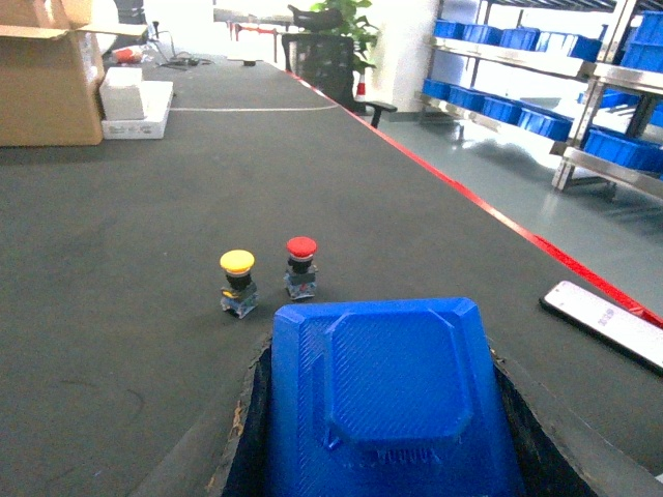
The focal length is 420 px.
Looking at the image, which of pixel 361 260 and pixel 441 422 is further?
pixel 361 260

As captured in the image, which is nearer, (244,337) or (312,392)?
(312,392)

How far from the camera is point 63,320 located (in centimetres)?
49.5

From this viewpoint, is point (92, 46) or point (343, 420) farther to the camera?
point (92, 46)

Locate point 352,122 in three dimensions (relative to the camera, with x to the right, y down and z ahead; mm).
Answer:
(35, -449, 1386)

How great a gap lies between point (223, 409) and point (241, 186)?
2.783 ft

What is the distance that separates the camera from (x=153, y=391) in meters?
0.418

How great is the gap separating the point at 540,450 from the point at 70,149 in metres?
1.160

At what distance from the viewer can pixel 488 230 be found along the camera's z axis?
79.3 centimetres

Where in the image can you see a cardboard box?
(42, 72)

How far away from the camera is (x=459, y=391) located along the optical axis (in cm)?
7.7

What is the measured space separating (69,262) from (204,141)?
0.597 meters

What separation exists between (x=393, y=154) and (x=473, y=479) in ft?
3.636

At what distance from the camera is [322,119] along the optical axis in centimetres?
138.6

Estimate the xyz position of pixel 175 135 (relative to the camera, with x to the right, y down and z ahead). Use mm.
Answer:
(-449, -333, 1128)

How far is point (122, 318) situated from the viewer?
50.5cm

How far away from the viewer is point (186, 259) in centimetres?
62.7

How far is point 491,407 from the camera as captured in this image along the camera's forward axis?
0.080 metres
